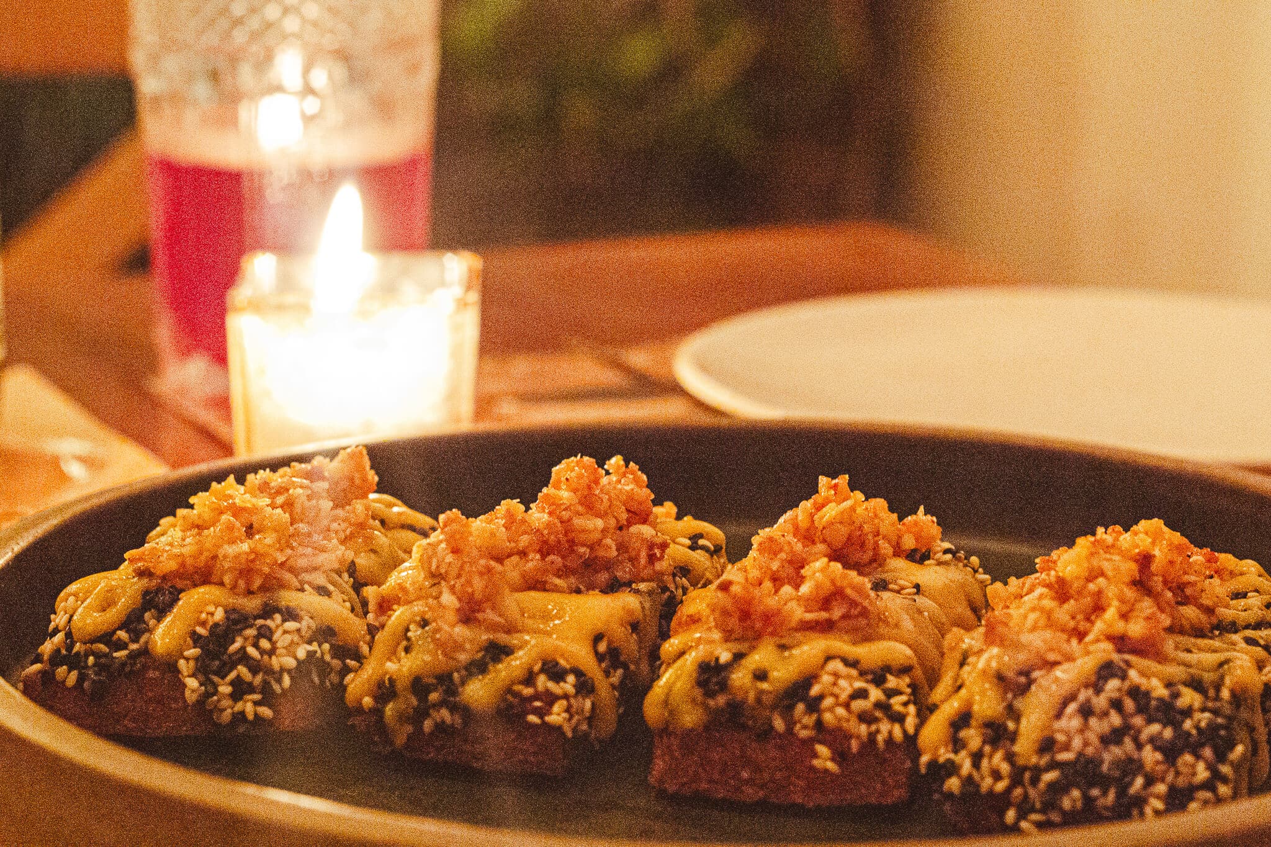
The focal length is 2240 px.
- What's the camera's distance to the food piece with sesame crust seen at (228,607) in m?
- 0.358 metres
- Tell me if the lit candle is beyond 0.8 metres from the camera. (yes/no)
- no
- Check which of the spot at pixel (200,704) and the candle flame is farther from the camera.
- the candle flame
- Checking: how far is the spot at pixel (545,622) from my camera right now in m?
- 0.357 metres
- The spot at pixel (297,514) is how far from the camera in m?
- 0.371 metres
